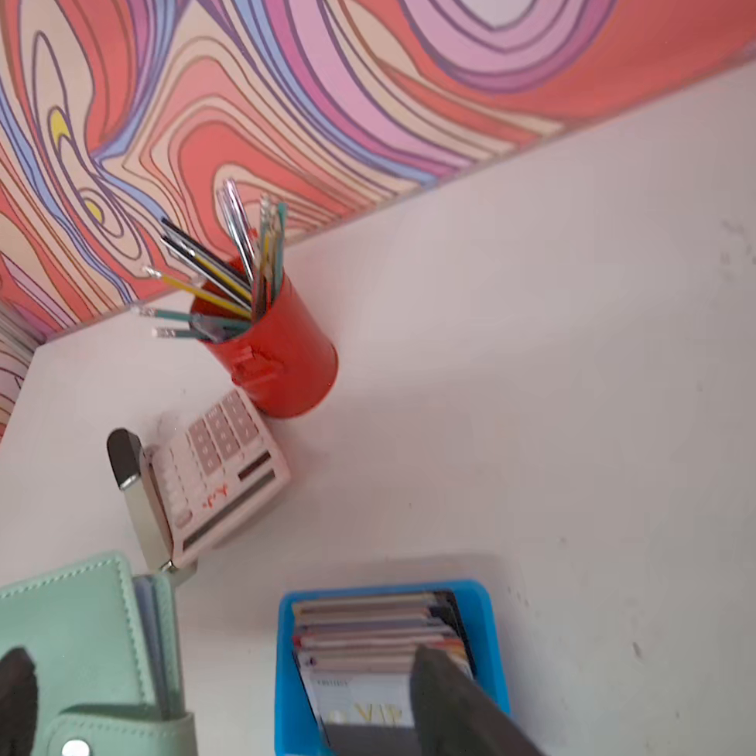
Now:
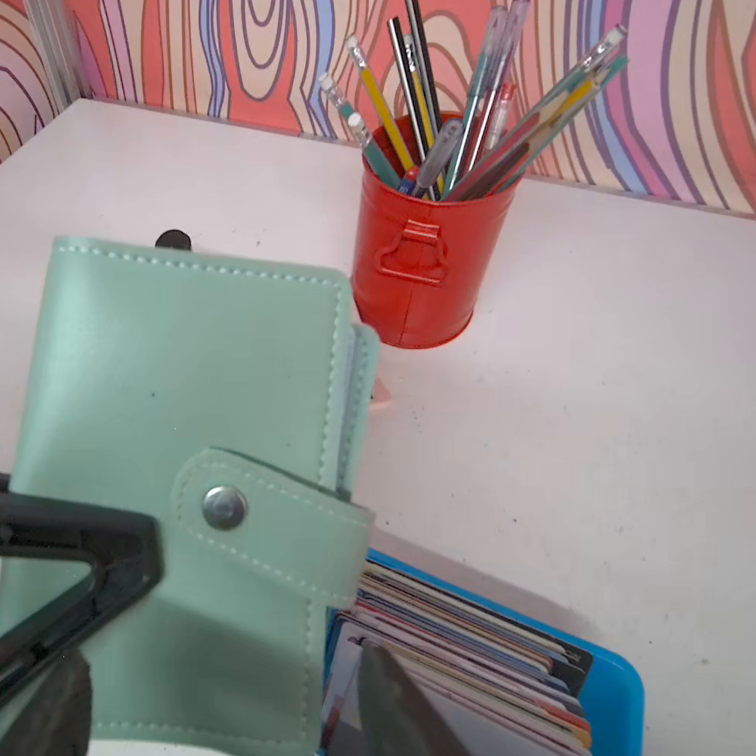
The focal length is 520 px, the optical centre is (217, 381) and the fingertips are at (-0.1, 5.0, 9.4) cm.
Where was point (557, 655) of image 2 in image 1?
[431, 602]
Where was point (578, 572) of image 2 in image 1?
[460, 519]
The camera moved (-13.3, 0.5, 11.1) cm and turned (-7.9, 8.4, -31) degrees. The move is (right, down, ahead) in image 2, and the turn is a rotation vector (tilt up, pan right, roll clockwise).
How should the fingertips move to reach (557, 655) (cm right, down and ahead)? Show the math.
Match in image 1: (431, 602)
Lens distortion: small
Corrected for the turn = (431, 602) rotated by (7.9, -8.4, 31) degrees = (229, 571)
Disparity in x = 229 − 557 = -328 px
Pixels from centre = 229 − 217 = 12 px
Depth = (focal length × move right − pixels from centre × move ahead) / disparity = (520 × (-13.3) − 12 × 11.1) / (-328) = (-6916 − 133.2) / (-328) = -7049.2 / (-328) = 21.5 cm
Right of the camera ≈ 14.2 cm
Down from the camera ≈ 10.6 cm
Offset = (right, down, depth) − fingertips = (14.2, 10.6, 21.5) − (-0.1, 5.0, 9.4) = (14.3, 5.6, 12.1) cm
Would the fingertips close on that exact spot? no
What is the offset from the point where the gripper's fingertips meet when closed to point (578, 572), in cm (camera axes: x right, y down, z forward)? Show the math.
Match in image 1: (460, 519)
Lens distortion: small
Corrected for the turn = (460, 519) rotated by (7.9, -8.4, 31) degrees = (291, 520)
Disparity in x = 291 − 578 = -287 px
Pixels from centre = 291 − 217 = 74 px
Depth = (focal length × move right − pixels from centre × move ahead) / disparity = (520 × (-13.3) − 74 × 11.1) / (-287) = (-6916 − 821.4) / (-287) = -7737.4 / (-287) = 27.0 cm
Right of the camera ≈ 18.9 cm
Down from the camera ≈ 9.3 cm
Offset = (right, down, depth) − fingertips = (18.9, 9.3, 27.0) − (-0.1, 5.0, 9.4) = (19.0, 4.3, 17.6) cm
Would the fingertips close on that exact spot? no
